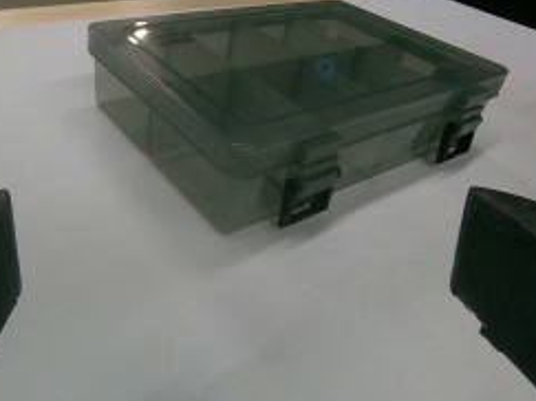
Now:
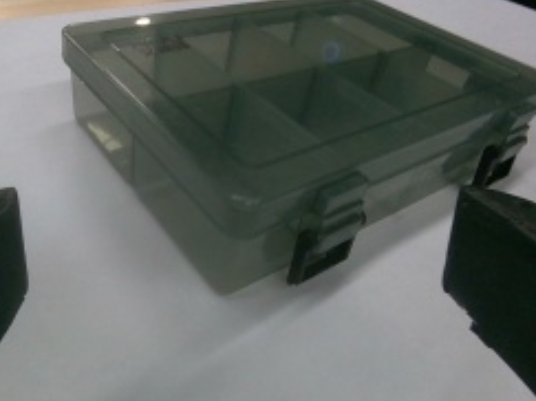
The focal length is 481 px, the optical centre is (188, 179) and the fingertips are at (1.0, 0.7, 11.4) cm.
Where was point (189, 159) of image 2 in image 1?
[198, 120]
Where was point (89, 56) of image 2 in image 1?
[113, 46]
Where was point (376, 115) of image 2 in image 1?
[349, 93]
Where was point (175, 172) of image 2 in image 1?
[186, 132]
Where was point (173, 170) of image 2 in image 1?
[184, 130]
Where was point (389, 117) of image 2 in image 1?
[359, 94]
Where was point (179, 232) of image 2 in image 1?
[188, 187]
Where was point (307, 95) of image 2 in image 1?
[295, 81]
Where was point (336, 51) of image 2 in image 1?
[320, 47]
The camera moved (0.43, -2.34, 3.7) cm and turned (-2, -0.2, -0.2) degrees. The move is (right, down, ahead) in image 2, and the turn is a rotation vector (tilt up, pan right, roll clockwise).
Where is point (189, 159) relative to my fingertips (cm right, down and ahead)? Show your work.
Same point in image 1: (198, 120)
Lens distortion: small
Corrected for the turn = (198, 120) rotated by (2, 0.2, 0.2) degrees = (200, 103)
Shift in y = 103 - 159 = -56 px
Pixels from centre = 103 - 179 = -76 px
Depth = (focal length * move down - pixels from centre * move ahead) / shift = (481 * (-2.34) - (-76) * 3.7) / (-56) = (-1125.54 - (-281.2)) / (-56) = -844.34 / (-56) = 15.1 cm
Right of the camera = (x - centre x) * depth / focal length = (189 - 188) * 15.1 / 481 = 0.0 cm
Down from the camera = (y - centre y) * depth / focal length = (159 - 179) * 15.1 / 481 = -0.6 cm
From the fingertips = (right, down, depth) - fingertips = (0.0, -0.6, 15.1) - (1.0, 0.7, 11.4) = (-1.0, -1.3, 3.7) cm
If I closed now, would that point be between the fingertips? no
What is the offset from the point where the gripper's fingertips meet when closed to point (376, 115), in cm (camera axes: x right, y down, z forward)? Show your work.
Same point in image 1: (349, 93)
Lens distortion: small
Corrected for the turn = (349, 93) rotated by (2, 0.2, 0.2) degrees = (352, 76)
Shift in y = 76 - 115 = -39 px
Pixels from centre = 76 - 179 = -103 px
Depth = (focal length * move down - pixels from centre * move ahead) / shift = (481 * (-2.34) - (-103) * 3.7) / (-39) = (-1125.54 - (-381.1)) / (-39) = -744.44 / (-39) = 19.1 cm
Right of the camera = (x - centre x) * depth / focal length = (376 - 188) * 19.1 / 481 = 7.5 cm
Down from the camera = (y - centre y) * depth / focal length = (115 - 179) * 19.1 / 481 = -2.5 cm
From the fingertips = (right, down, depth) - fingertips = (7.5, -2.5, 19.1) - (1.0, 0.7, 11.4) = (6.5, -3.2, 7.7) cm
If I closed now, would that point be between the fingertips? no
